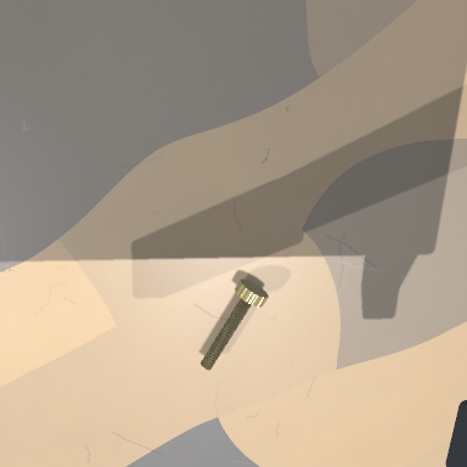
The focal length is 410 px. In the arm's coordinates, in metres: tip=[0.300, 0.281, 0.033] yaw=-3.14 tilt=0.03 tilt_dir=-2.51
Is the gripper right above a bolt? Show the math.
Bolt: pixel (248, 298)
Going straight down, the gripper lands at: (192, 328)
Offset right in the picture ≈ 0.016 m
Offset up in the picture ≈ 0.015 m
Picture right, in the arm's axes = (cos(yaw), sin(yaw)) = (cos(-3.14), sin(-3.14)) = (-1.000, -0.002)
Picture up, in the arm's axes = (-sin(yaw), cos(yaw)) = (0.002, -1.000)
Move = offset right × picture right + offset up × picture up = 0.016 × (-1.000, -0.002) + 0.015 × (0.002, -1.000) = (-0.016, -0.015) m
Target = tip + move = (0.300, 0.281) + (-0.016, -0.015) = (0.284, 0.266) m
Distance to move = √((-0.016)² + (-0.015)²) = 0.022 m
Lined up (within 0.02 m)? 0.022 ≥ 0.02, so no
